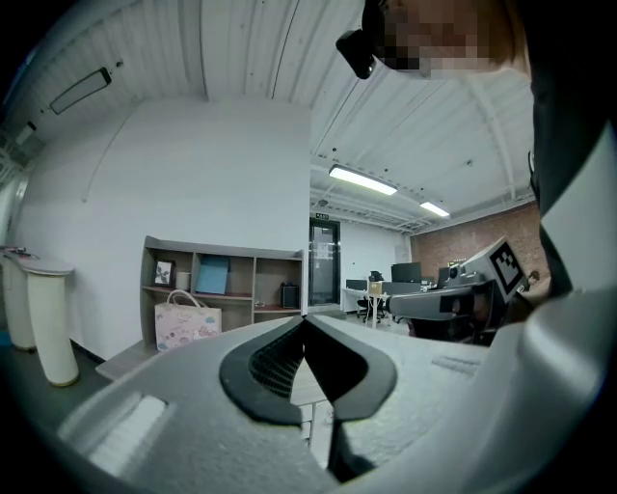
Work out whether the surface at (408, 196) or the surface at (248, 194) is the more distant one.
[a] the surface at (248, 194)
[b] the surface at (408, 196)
b
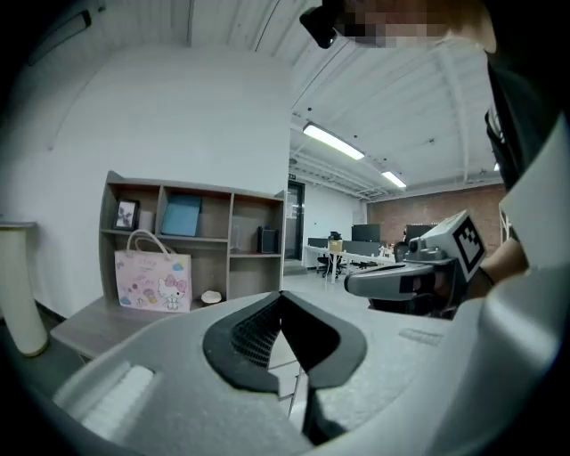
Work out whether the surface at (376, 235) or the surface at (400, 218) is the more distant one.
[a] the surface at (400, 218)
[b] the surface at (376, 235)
a
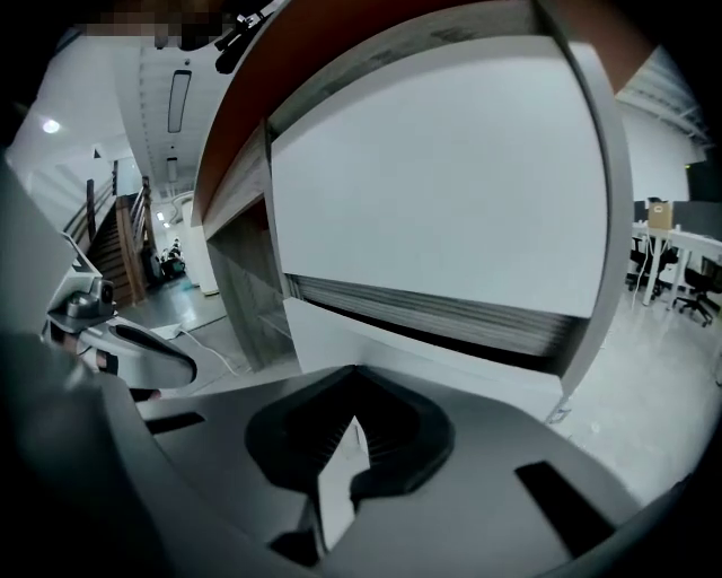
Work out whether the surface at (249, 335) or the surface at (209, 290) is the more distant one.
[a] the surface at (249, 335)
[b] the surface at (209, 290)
b
